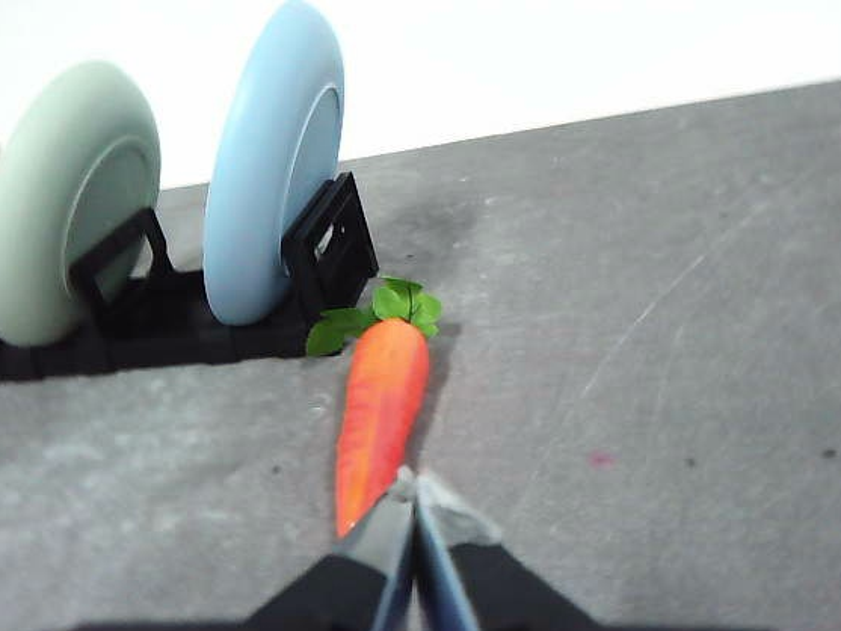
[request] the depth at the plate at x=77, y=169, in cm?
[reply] 39.2 centimeters
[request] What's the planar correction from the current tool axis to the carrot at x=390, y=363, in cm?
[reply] Left: 1.3 centimeters, down: 5.3 centimeters
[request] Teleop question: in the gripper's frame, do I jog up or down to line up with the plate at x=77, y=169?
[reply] Up
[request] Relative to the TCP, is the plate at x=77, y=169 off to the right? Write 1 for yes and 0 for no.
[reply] 0
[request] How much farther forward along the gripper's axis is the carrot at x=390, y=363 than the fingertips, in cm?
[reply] 20.3 centimeters
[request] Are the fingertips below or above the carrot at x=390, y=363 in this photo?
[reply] Below
